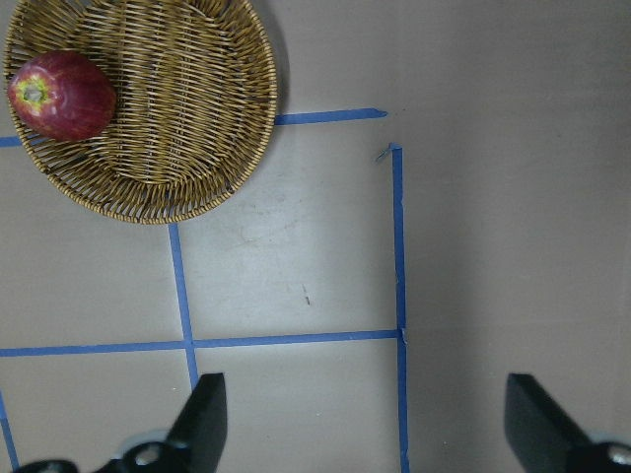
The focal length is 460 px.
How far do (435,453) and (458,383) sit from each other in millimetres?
96

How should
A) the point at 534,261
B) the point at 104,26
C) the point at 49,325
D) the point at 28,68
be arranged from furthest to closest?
the point at 49,325, the point at 534,261, the point at 104,26, the point at 28,68

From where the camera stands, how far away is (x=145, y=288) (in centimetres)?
50.5

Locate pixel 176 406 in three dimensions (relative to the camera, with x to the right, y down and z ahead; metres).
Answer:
(-0.169, 0.203, 0.540)

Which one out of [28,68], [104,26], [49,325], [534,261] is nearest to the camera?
[28,68]

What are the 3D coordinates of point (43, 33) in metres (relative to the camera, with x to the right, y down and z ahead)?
(-0.255, -0.186, 0.418)

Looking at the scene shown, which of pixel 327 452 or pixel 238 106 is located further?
pixel 327 452

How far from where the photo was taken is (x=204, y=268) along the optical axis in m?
0.497

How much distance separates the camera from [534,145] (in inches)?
18.02

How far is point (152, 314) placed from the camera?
1.680 feet

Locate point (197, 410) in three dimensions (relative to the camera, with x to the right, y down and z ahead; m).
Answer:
(-0.033, 0.047, 0.123)

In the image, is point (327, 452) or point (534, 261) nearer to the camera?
point (534, 261)

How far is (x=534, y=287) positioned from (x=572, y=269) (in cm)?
4.3

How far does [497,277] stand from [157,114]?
1.282ft

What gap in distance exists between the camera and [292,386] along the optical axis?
529 millimetres

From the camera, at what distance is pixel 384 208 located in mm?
477

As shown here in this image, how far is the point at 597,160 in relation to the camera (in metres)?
0.459

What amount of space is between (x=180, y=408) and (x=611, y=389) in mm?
500

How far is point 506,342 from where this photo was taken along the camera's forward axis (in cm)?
50.8

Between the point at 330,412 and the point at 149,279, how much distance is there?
258 mm

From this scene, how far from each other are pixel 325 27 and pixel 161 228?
0.265 metres

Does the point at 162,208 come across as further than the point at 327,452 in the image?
No

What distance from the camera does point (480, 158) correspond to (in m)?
0.462
